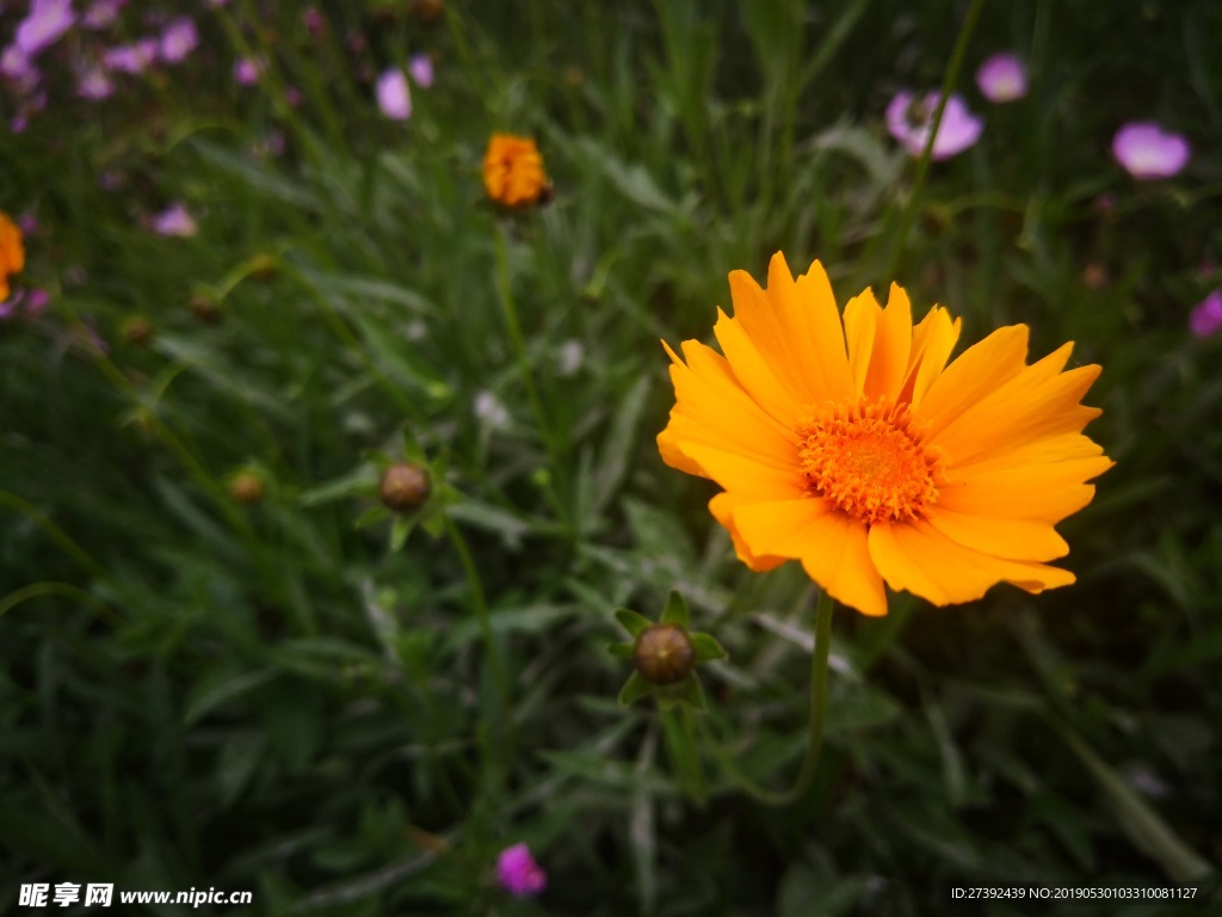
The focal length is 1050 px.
Guess how far the coreopsis flower located at (881, 444) is from the lens. Reply in plain English. Answer: The coreopsis flower located at (881, 444) sits 13 cm from the camera.
Guess how far the yellow-orange petal located at (950, 565) is from the lens. Reply in plain English. Answer: The yellow-orange petal located at (950, 565) sits 11 cm from the camera.
Guess how far the green flower stem located at (525, 370) is from the lens. Reply in plain English. Answer: The green flower stem located at (525, 370) sits 18 cm from the camera.
Guess how far the flower center disc located at (869, 462) is from the lens. Reply in plain English. Answer: The flower center disc located at (869, 462) sits 12 cm from the camera.
how long the coreopsis flower located at (881, 444) in real life
Reply in plain English. Answer: The estimated length of the coreopsis flower located at (881, 444) is 5 cm.
Tell me how long the yellow-orange petal located at (950, 565) is, end to end. Reply in plain English. Answer: Lengthwise, the yellow-orange petal located at (950, 565) comes in at around 2 cm.
In this image, is the flower center disc located at (869, 462) narrower than 3.2 cm? Write 1 for yes and 0 for no. Answer: 1
